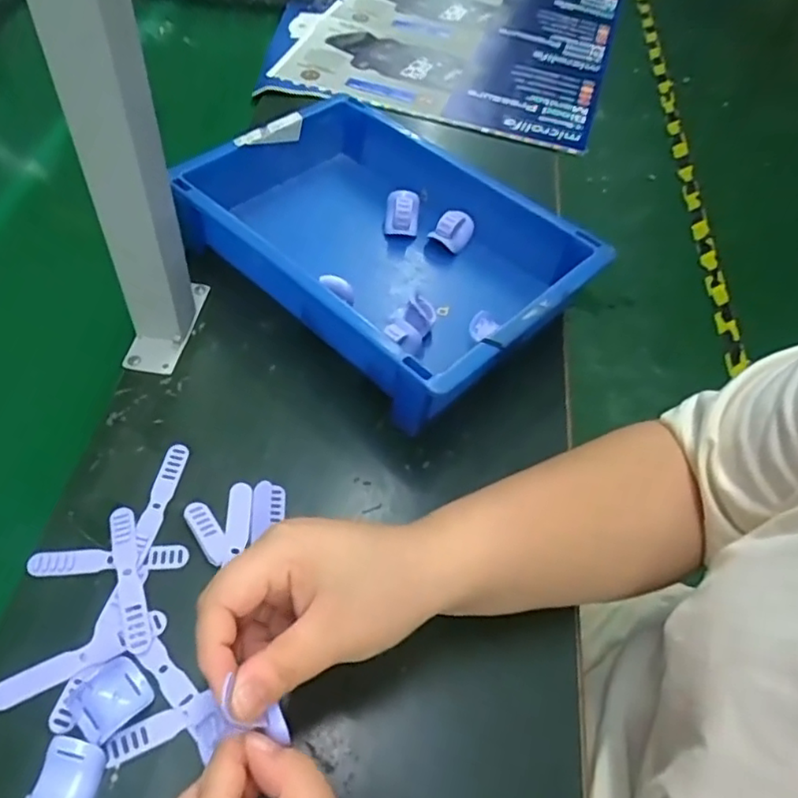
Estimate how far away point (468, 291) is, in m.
0.48
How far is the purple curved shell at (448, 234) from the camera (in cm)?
53.9
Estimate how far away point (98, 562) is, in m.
0.38
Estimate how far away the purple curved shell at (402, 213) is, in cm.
54.8
